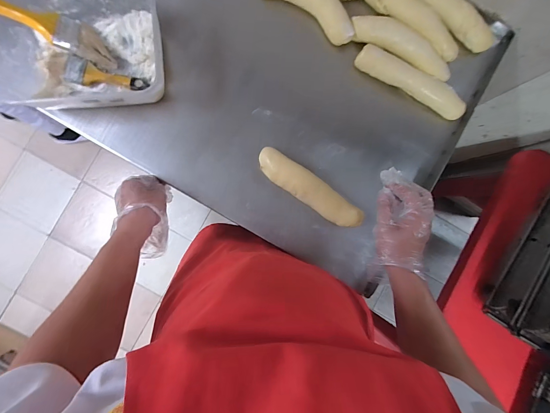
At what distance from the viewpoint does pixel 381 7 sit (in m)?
0.567

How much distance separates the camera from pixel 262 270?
37.7 centimetres

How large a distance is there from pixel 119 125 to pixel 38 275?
4.227 ft

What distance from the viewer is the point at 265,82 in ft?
1.818

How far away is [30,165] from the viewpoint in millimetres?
1329

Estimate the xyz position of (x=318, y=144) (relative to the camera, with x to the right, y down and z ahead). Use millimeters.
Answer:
(89, -125, 571)

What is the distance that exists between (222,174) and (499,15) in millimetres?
642

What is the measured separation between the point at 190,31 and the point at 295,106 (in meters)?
0.257

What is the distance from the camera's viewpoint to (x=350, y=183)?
57.1 cm

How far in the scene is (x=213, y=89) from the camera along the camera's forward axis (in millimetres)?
547

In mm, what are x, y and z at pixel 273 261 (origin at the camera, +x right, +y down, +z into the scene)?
(-2, 82, 416)

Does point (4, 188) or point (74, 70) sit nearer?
point (74, 70)

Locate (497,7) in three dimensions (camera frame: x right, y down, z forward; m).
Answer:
(0.446, -0.398, 0.563)

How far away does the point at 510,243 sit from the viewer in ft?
2.480

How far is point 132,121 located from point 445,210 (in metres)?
1.701

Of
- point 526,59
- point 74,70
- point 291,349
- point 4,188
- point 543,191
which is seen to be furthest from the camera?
point 4,188

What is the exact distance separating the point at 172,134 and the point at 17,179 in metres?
1.286

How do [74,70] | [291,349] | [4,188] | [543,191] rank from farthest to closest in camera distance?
1. [4,188]
2. [543,191]
3. [74,70]
4. [291,349]

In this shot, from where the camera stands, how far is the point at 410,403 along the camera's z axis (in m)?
0.183

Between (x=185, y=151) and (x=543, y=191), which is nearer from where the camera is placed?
(x=185, y=151)

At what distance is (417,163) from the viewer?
58.1 centimetres

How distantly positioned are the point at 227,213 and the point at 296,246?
0.510 feet

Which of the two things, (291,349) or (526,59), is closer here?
(291,349)
